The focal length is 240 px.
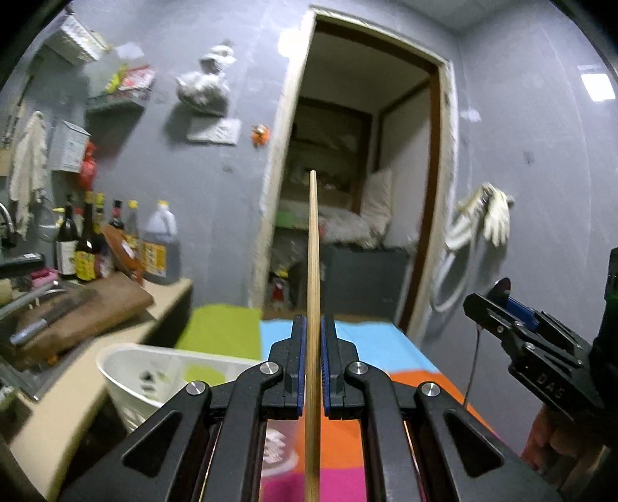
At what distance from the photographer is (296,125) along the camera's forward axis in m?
1.89

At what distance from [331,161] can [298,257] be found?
92.8 cm

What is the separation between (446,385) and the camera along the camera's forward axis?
0.35 meters

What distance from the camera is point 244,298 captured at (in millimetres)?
787

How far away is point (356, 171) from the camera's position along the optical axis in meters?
2.03

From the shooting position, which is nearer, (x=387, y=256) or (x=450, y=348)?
(x=450, y=348)

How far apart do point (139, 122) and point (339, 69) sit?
169.0 cm

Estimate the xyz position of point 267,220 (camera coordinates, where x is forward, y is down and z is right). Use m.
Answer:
(0.763, -0.131, -0.143)

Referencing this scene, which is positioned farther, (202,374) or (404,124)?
(404,124)

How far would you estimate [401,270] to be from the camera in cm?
133.9

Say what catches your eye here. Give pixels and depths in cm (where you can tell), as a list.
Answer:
- white plastic basket (155, 371): 17.1 cm
- long wooden chopstick (313, 247)
- open doorway (359, 193): 202.4 cm
- colourful tablecloth (371, 340): 49.2 cm
- counter (116, 328): 33.8 cm

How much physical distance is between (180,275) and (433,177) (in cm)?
110.9

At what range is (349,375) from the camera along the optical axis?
2.98 inches

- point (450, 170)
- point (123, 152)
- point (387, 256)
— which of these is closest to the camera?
point (123, 152)

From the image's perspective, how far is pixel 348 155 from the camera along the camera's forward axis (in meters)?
2.03

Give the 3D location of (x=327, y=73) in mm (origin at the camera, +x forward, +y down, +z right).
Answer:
(1629, -1675, 150)

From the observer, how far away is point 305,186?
6.619ft

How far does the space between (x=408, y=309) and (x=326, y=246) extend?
0.56m
